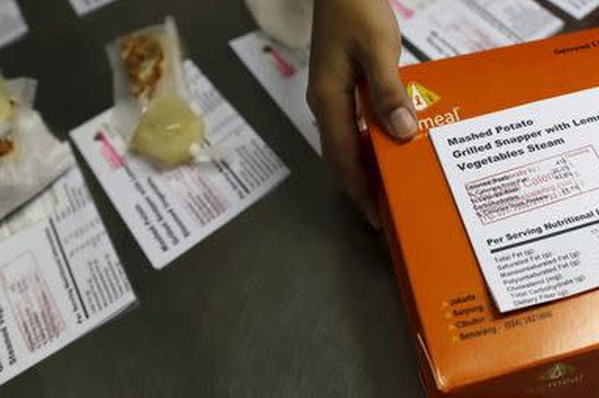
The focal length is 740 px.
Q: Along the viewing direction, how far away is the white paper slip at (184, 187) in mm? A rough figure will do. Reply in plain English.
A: The white paper slip at (184, 187) sits 514 mm from the camera.
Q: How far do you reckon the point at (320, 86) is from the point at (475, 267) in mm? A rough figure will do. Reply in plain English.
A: Between the point at (320, 86) and the point at (475, 267), the distance is 144 mm.
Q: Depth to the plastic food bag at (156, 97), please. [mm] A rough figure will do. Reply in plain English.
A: The z-distance from the camera to the plastic food bag at (156, 97) is 538 mm.
